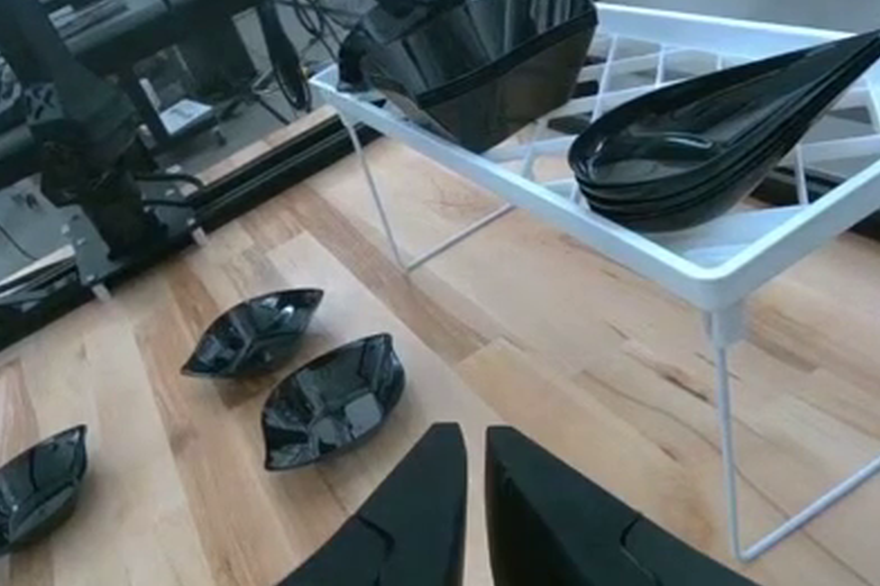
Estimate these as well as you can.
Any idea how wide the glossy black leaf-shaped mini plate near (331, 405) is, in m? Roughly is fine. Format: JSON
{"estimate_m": 0.09}

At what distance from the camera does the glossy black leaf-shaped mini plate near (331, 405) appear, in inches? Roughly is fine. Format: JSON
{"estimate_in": 17}

